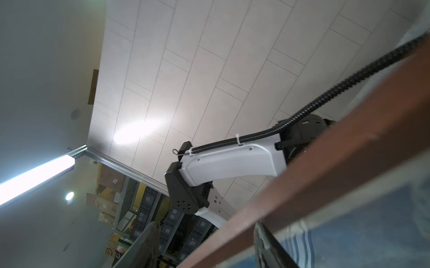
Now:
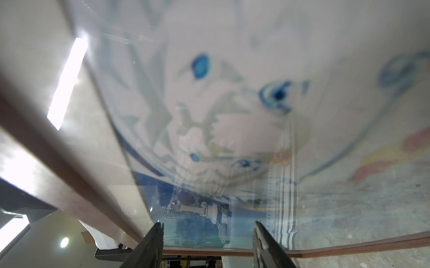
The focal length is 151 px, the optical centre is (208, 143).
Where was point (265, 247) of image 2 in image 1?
on the gripper
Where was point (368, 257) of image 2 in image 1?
out of view
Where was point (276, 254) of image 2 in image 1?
on the gripper
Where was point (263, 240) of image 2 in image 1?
on the gripper
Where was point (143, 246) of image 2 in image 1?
on the gripper
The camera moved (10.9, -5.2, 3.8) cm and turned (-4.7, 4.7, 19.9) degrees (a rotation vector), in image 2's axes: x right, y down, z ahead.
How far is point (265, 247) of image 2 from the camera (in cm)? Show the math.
Match in image 1: it moves with the camera, so can't triangulate
Depth by eye ≈ 7.0 cm
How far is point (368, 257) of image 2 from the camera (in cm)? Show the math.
Match in image 1: out of view, so can't triangulate
Depth by eye ≈ 21.3 cm
